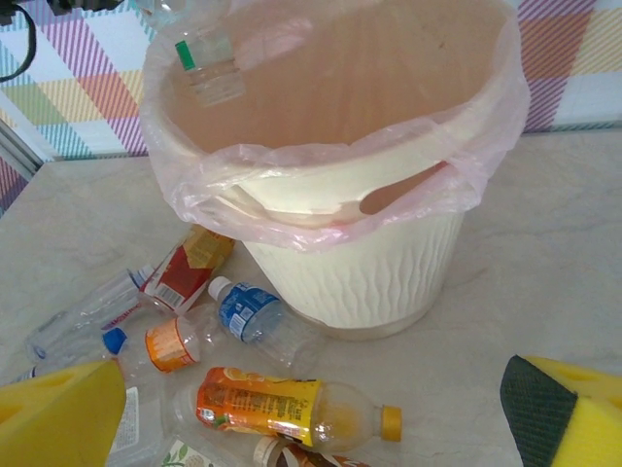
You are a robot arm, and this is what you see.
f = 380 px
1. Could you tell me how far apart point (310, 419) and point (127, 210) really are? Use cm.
50.3 centimetres.
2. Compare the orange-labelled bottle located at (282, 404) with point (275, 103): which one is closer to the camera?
The orange-labelled bottle located at (282, 404).
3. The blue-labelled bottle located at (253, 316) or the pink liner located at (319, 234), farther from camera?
The blue-labelled bottle.
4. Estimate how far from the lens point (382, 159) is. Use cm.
20.6 centimetres.
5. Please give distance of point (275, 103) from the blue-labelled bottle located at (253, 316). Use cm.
24.3 centimetres.
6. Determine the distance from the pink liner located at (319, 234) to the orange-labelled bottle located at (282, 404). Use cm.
20.9 centimetres.
